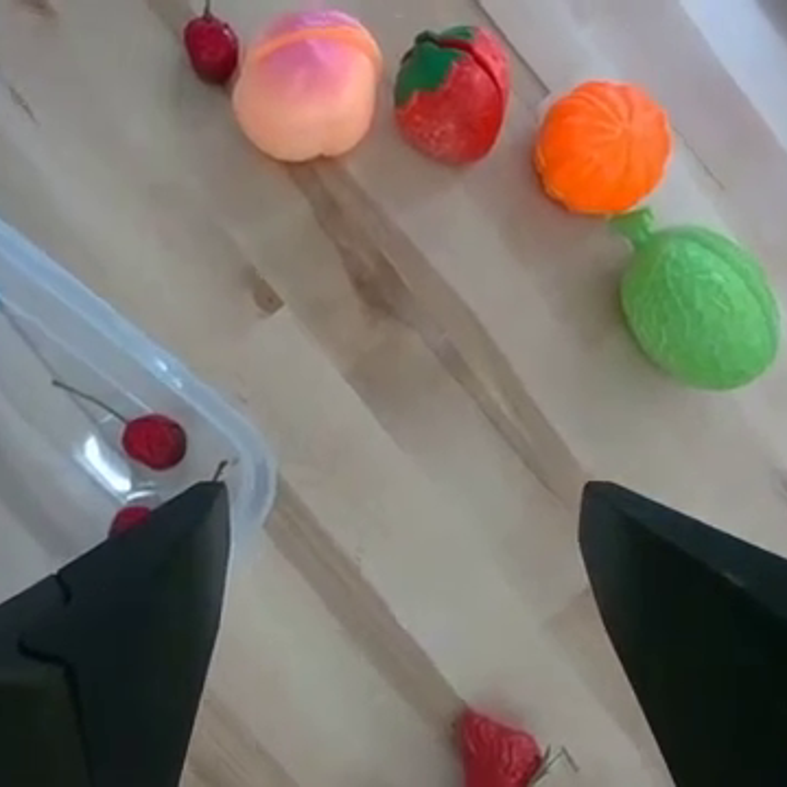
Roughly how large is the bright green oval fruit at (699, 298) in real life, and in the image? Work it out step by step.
Actual size ≈ 6.3 cm
Opposite edges: (693, 228), (707, 387)
Size in pixels = √((707 - 693)² + (387 - 228)²) = 160 px
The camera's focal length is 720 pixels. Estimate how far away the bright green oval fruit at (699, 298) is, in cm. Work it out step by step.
Depth = focal length · actual size / size in pixels = 720 · 6.3 / 160 = 28.4 cm
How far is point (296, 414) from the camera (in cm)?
28.7
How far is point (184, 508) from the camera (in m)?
0.09
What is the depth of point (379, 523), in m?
0.29
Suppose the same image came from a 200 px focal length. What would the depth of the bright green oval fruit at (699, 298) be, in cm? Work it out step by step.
Depth = focal length · actual size / size in pixels = 200 · 6.3 / 160 = 7.9 cm
